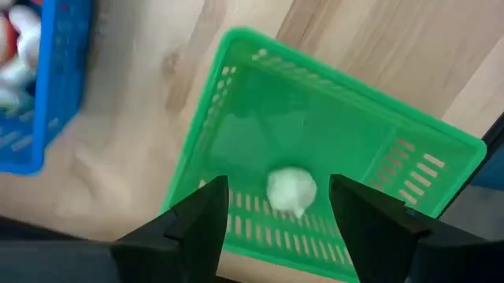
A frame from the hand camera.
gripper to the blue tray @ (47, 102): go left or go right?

left

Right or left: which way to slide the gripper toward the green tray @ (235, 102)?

left

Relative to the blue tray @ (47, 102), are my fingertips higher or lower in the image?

lower

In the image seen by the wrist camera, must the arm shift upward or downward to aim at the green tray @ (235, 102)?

up

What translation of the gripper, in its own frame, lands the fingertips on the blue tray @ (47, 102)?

left by 9.8 cm, then up by 3.5 cm, then forward by 1.1 cm

